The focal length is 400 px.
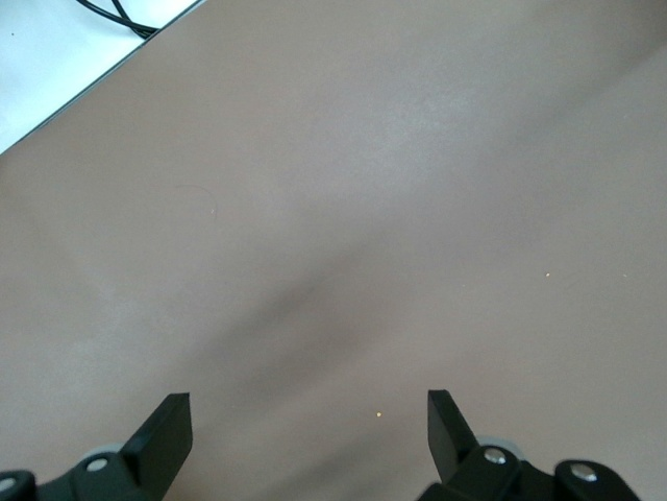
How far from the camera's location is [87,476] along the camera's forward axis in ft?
0.325

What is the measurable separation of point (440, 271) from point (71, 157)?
0.423 m

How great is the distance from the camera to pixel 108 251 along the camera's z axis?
45.2cm

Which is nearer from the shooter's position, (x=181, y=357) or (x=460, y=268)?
(x=460, y=268)

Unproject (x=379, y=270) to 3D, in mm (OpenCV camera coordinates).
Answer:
(47, 20, 439)

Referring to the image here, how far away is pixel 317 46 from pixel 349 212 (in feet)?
0.566

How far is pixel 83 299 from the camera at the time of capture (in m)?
0.462

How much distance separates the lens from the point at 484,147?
0.416m

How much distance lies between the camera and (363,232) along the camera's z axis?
0.434m

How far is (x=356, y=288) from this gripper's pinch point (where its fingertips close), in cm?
28.2

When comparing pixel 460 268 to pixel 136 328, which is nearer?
pixel 460 268

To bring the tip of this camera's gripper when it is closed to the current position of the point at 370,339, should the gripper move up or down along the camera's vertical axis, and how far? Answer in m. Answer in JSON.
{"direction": "down", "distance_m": 0.038}

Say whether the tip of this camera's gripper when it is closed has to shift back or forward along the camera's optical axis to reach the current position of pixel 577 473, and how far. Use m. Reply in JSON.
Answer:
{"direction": "back", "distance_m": 0.069}

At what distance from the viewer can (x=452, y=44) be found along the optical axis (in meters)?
0.403

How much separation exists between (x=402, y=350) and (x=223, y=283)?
0.700 ft

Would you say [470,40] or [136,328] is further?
[136,328]

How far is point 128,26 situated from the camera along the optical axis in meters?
0.416

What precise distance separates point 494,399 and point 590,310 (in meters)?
0.142

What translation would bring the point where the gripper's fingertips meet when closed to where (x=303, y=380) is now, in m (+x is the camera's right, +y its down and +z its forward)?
(-0.026, 0.087, 0.297)

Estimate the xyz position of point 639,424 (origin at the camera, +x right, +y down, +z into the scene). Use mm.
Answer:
(339, 192, 447)

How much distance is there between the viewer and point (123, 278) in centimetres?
45.6

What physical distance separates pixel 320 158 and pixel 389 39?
137mm

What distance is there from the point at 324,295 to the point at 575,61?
351mm

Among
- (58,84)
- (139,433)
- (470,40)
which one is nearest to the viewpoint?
(139,433)

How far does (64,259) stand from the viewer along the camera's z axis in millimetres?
457

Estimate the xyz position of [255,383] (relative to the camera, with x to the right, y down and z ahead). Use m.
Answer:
(-0.093, 0.152, 0.465)

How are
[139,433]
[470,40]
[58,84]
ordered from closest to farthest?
1. [139,433]
2. [470,40]
3. [58,84]
